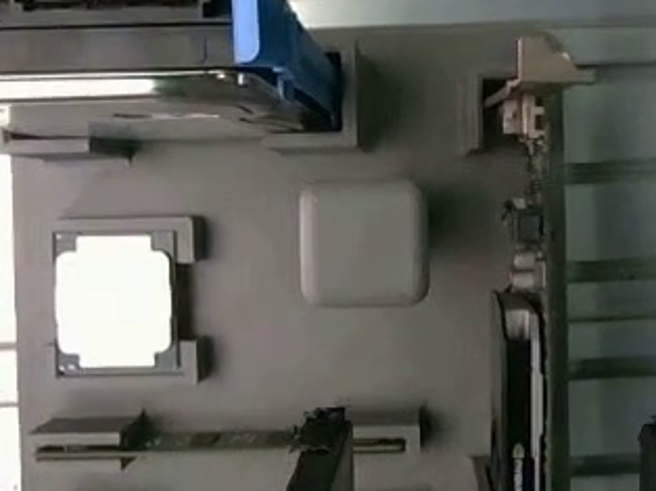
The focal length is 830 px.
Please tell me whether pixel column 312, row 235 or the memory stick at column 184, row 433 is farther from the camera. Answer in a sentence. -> Between pixel column 312, row 235 and the memory stick at column 184, row 433, the more distant from the lens is the memory stick at column 184, row 433.
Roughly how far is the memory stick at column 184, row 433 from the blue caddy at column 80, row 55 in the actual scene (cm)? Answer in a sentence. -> distance from the memory stick at column 184, row 433 to the blue caddy at column 80, row 55 is roughly 19 cm
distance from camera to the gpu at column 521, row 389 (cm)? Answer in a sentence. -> The scene depth at the gpu at column 521, row 389 is 25 cm.
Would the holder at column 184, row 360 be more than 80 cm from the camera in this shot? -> no
